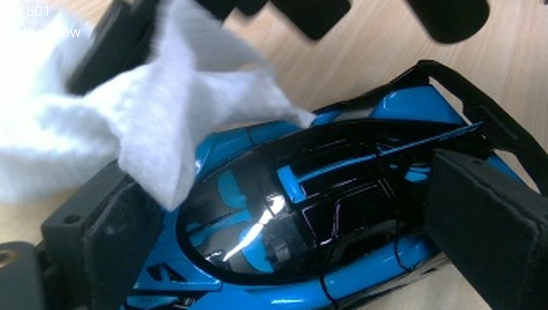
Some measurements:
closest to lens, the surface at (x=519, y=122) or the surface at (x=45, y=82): The surface at (x=45, y=82)
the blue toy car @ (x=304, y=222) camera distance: 10 cm
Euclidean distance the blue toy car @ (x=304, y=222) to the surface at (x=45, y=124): 7 cm
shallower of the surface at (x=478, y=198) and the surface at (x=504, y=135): The surface at (x=478, y=198)
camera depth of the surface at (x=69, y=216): 6 cm
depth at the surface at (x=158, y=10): 9 cm
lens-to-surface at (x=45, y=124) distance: 9 cm
